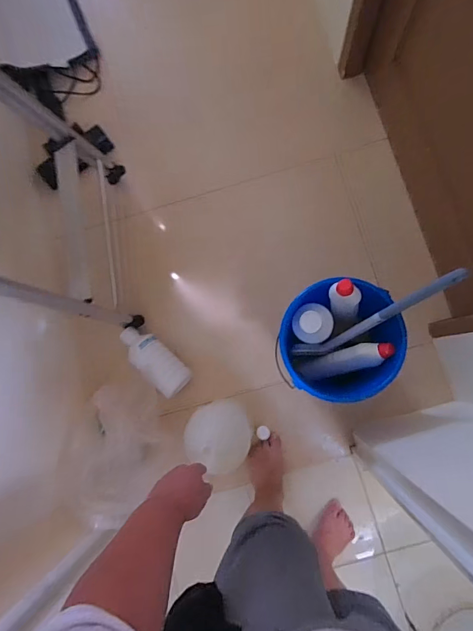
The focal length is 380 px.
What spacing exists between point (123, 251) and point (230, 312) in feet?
1.181

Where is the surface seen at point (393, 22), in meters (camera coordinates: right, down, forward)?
(0.373, -0.696, 0.903)

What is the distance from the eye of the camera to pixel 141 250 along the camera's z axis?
1042mm

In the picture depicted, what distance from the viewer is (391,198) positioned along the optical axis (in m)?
1.087

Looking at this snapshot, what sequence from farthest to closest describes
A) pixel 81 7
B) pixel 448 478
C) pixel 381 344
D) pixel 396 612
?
pixel 81 7
pixel 396 612
pixel 381 344
pixel 448 478

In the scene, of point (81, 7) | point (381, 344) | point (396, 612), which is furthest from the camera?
point (81, 7)

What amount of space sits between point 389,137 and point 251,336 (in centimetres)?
70.5

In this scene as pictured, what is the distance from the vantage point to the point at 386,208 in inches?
43.04

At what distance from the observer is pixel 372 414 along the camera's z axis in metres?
1.002

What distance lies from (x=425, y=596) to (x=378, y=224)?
0.982 m

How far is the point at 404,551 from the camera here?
0.981 metres

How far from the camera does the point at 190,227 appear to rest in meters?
1.107

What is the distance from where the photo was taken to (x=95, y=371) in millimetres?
1010

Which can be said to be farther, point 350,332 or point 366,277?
point 366,277

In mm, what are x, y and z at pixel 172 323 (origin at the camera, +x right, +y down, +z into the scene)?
(-187, 22, 1107)

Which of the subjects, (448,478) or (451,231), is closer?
(448,478)

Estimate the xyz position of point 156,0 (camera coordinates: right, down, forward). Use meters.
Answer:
(-0.272, -1.070, 1.289)

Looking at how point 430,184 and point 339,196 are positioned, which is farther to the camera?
point 339,196

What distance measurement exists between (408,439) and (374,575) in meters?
0.410

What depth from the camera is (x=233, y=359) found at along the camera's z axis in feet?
3.795

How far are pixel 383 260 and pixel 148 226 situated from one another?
2.215 feet

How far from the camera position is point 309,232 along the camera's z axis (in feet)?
3.740

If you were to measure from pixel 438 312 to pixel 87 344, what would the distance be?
0.928 m
